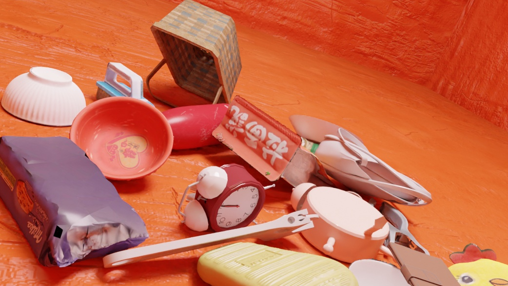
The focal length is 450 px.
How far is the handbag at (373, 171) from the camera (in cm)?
79.6
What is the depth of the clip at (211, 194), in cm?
62.9
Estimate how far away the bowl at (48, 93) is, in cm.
69.6
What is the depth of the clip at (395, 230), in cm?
75.3
